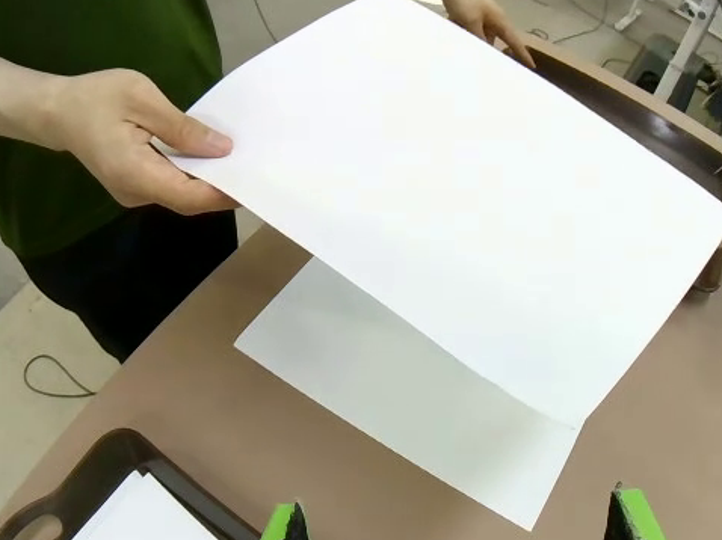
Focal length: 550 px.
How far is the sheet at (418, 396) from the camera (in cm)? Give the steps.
Real span ≈ 29.6 cm
Edge pixels: (272, 301), (554, 485)
Apparent span = sqrt((554 - 272)^2 + (485 - 301)^2) = 337 px
Depth = focal length * real span / apparent span = 550 * 29.6 / 337 = 48.3 cm
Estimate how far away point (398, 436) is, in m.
0.439
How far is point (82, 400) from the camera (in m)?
1.280
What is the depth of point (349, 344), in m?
0.473
